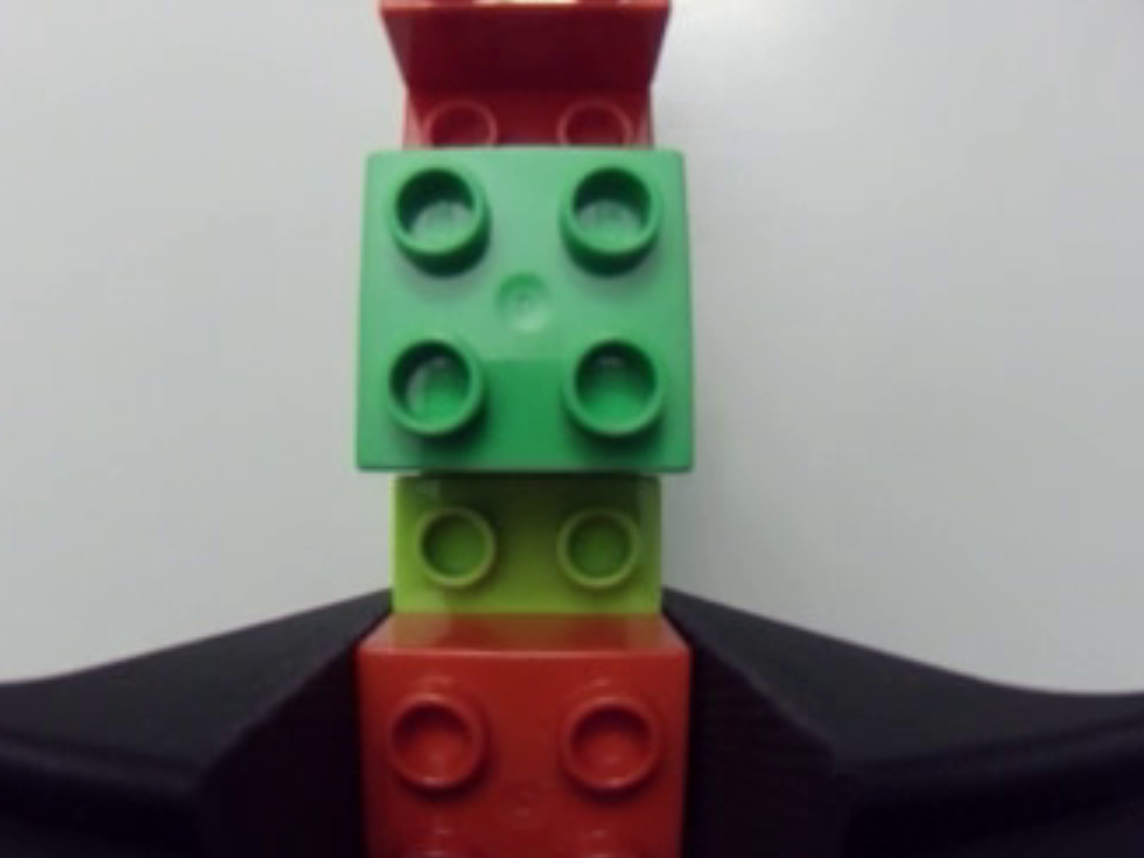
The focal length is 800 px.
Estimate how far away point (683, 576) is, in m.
0.146
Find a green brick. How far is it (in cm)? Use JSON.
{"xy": [523, 369], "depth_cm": 7.6}
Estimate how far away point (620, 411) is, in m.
0.076
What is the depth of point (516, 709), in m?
0.073
